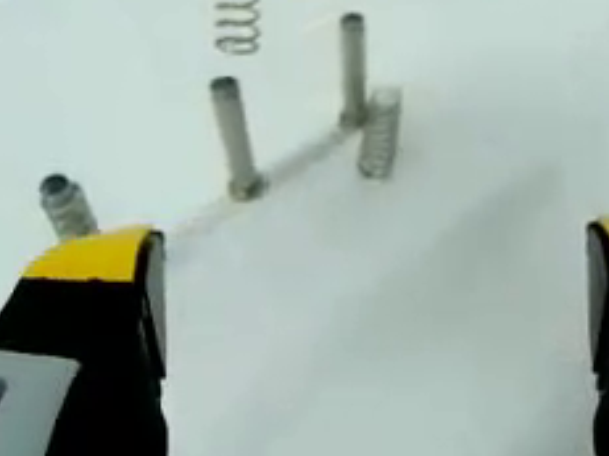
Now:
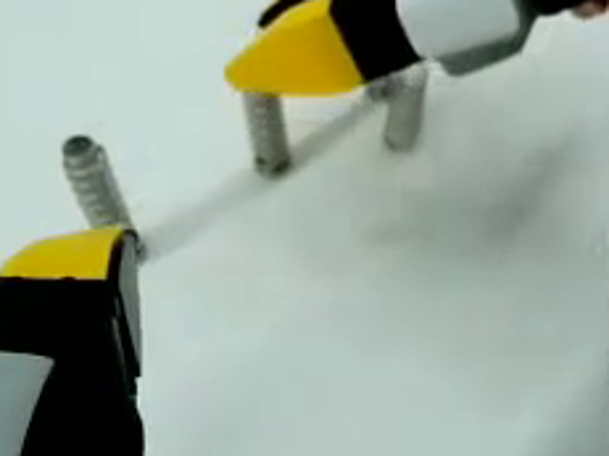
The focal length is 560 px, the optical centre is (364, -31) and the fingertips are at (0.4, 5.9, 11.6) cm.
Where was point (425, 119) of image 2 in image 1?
[399, 145]
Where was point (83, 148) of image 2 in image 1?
[60, 187]
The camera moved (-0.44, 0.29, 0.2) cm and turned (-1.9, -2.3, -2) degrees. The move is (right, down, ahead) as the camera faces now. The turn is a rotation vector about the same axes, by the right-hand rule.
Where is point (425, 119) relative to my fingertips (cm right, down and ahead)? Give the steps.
Match in image 1: (399, 145)
Lens distortion: small
Corrected for the turn = (399, 145) rotated by (1.9, 2.3, 2) degrees = (415, 127)
Disparity in x = 415 - 425 = -10 px
Pixels from centre = 415 - 364 = 51 px
Depth = (focal length × move right - pixels from centre × move ahead) / disparity = (560 × (-0.44) - 51 × 0.2) / (-10) = (-246.4 - 10.2) / (-10) = -256.6 / (-10) = 25.7 cm
Right of the camera ≈ 2.8 cm
Down from the camera ≈ 7.1 cm
From the fingertips = (right, down, depth) - fingertips = (2.8, 7.1, 25.7) - (0.4, 5.9, 11.6) = (2.4, 1.2, 14.1) cm
Would the fingertips close on that exact spot? no
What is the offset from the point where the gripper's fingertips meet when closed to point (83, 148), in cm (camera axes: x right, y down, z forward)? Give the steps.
Match in image 1: (60, 187)
Lens distortion: too large to triangulate
Depth ≈ 15.4 cm
Right of the camera ≈ -8.9 cm
Down from the camera ≈ 5.7 cm
From the fingertips = (right, down, depth) - fingertips = (-8.9, 5.7, 15.4) - (0.4, 5.9, 11.6) = (-9.3, -0.2, 3.8) cm
Would the fingertips close on that exact spot? no
